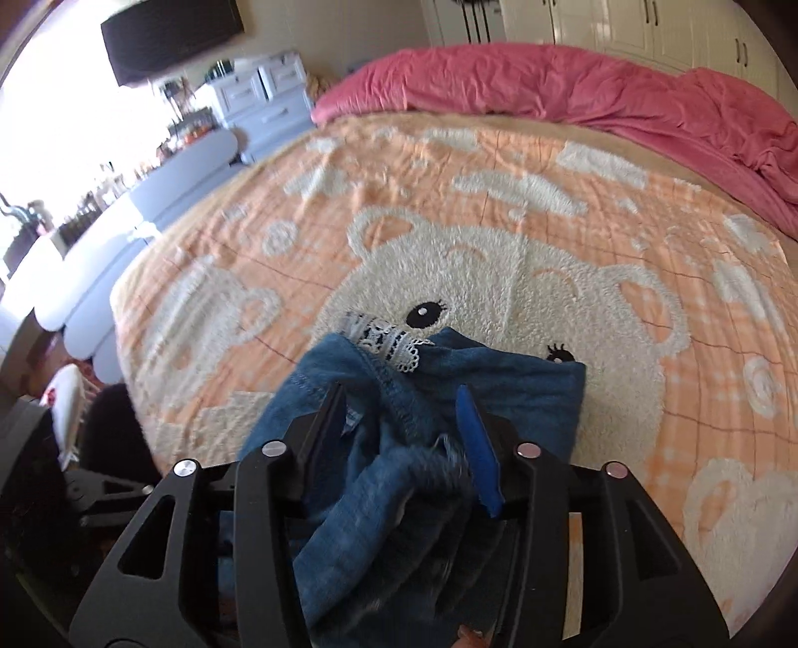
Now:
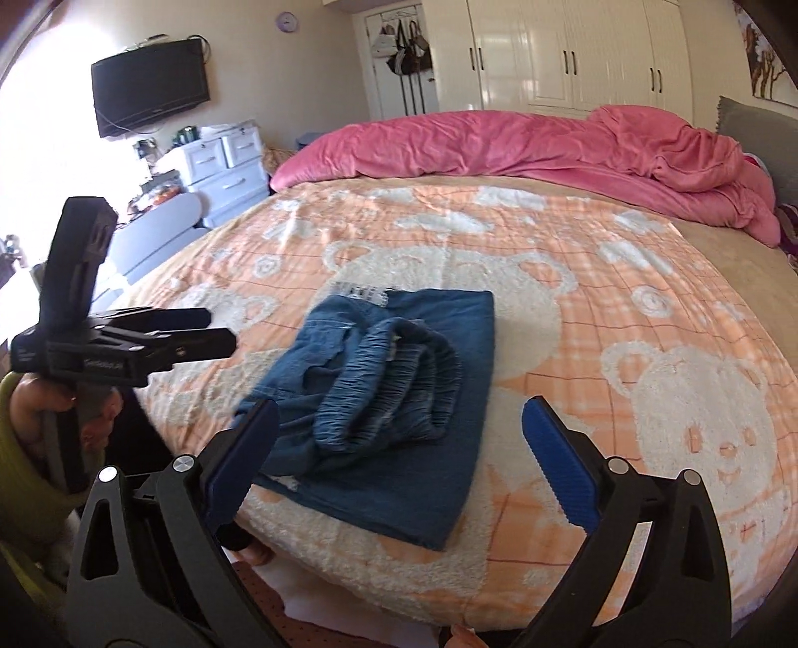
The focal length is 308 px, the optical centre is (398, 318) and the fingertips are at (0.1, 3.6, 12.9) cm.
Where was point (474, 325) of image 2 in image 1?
[547, 435]
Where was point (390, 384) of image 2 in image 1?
[391, 560]
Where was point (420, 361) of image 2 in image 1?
[442, 532]
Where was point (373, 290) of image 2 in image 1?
[399, 339]
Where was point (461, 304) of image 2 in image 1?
[532, 388]
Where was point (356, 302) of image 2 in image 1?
[370, 363]
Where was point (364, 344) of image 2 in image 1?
[362, 491]
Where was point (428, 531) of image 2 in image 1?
out of view
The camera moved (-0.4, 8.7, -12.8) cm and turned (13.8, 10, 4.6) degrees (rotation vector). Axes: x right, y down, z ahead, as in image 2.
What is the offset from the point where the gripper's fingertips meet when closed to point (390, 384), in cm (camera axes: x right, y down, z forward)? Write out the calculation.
Same point in image 1: (391, 560)
Lens distortion: too large to triangulate
Depth by eye ~ 19.8 cm
Right of the camera = (x - centre x) * depth / focal length = (390 - 398) * 19.8 / 308 = -0.5 cm
Down from the camera = (y - centre y) * depth / focal length = (384 - 318) * 19.8 / 308 = 4.2 cm
Offset = (right, down, depth) - fingertips = (-0.5, 4.2, 19.8) - (0.1, 3.6, 12.9) = (-0.6, 0.6, 6.9) cm
Would the fingertips close on that exact spot? no
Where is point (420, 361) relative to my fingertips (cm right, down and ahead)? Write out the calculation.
Same point in image 1: (442, 532)
Lens distortion: too large to triangulate
Depth by eye ~ 22.0 cm
Right of the camera = (x - centre x) * depth / focal length = (420 - 398) * 22.0 / 308 = 1.6 cm
Down from the camera = (y - centre y) * depth / focal length = (361 - 318) * 22.0 / 308 = 3.1 cm
Offset = (right, down, depth) - fingertips = (1.6, 3.1, 22.0) - (0.1, 3.6, 12.9) = (1.5, -0.5, 9.1) cm
Would the fingertips close on that exact spot? no
